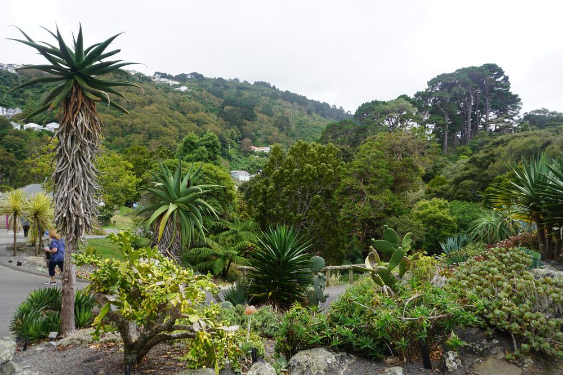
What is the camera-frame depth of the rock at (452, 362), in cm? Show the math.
Edge pixels: (452, 350), (452, 374)
Real size across the view ≈ 26.3 cm
Size in pixels = 374 − 350 = 24 px
Focal length ≈ 330 px
Depth = focal length × real size / size in pixels = 330 × 26.3 / 24 = 361.6 cm
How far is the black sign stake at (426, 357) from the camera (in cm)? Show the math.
Edge pixels: (423, 342), (428, 369)
Real size across the view ≈ 30.3 cm
Size in pixels = √((428 − 423)² + (369 − 342)²) = 27 px
Depth = focal length × real size / size in pixels = 330 × 30.3 / 27 = 370.3 cm
